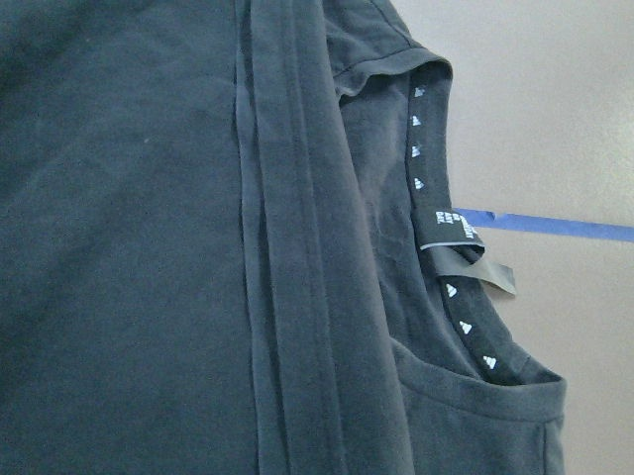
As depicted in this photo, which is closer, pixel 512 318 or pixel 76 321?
pixel 76 321

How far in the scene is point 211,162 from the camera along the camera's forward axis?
206mm

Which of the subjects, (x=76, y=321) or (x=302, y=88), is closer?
(x=76, y=321)

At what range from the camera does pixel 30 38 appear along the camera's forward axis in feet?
0.637

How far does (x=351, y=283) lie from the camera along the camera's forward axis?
0.637ft

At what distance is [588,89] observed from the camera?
0.325 meters

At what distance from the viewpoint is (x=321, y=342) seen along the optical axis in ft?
0.611

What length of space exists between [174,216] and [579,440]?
22.0cm

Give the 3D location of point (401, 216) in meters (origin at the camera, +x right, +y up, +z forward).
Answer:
(0.041, 0.010, 0.228)

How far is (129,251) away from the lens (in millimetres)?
182

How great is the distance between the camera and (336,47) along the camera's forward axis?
253mm

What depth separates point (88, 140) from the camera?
19.1cm

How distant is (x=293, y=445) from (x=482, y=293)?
0.115 metres

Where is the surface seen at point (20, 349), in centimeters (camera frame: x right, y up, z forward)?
(-10.4, -4.0, 15.9)

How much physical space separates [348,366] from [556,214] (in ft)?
0.557

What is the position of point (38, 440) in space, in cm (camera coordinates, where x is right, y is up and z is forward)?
(-9.3, -6.8, 15.2)

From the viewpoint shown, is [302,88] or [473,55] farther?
[473,55]

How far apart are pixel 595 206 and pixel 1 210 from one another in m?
0.314

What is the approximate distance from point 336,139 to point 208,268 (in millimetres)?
84

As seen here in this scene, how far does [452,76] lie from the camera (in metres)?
0.266

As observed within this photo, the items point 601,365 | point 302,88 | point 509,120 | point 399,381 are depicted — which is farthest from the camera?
point 509,120

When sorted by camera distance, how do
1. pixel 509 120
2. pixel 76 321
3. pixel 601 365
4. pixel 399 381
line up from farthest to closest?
pixel 509 120 → pixel 601 365 → pixel 399 381 → pixel 76 321
